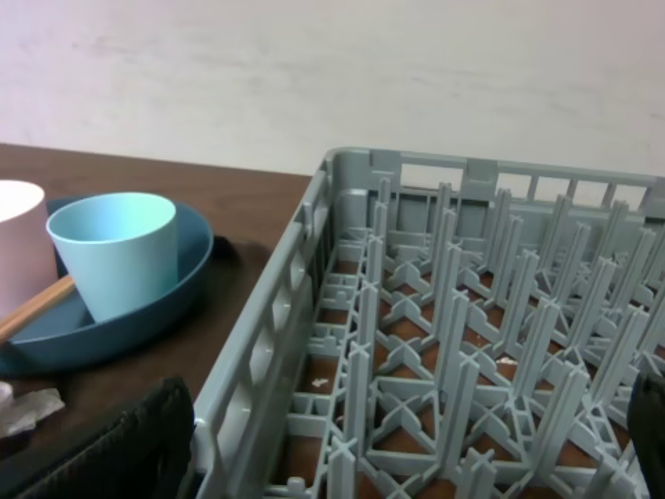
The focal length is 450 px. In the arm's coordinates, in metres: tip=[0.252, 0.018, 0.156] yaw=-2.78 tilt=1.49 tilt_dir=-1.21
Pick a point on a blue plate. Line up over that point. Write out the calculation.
Blue plate: pixel (61, 344)
Where the gripper would land: below the image
Offset right in the image ≈ -0.195 m
Offset up in the image ≈ 0.135 m
Image right, in the arm's axes = (cos(yaw), sin(yaw)) = (cos(-2.78), sin(-2.78)) = (-0.935, -0.354)
Image up, in the arm's axes = (-sin(yaw), cos(yaw)) = (0.354, -0.935)
Move = offset right × image right + offset up × image up = -0.195 × (-0.935, -0.354) + 0.135 × (0.354, -0.935) = (0.230, -0.057) m
New position = tip + move = (0.252, 0.018) + (0.230, -0.057) = (0.482, -0.039) m
Distance to move = √(0.230² + (-0.057)²) = 0.237 m
Lined up before the move (within 0.02 m)? 0.237 ≥ 0.02, so no
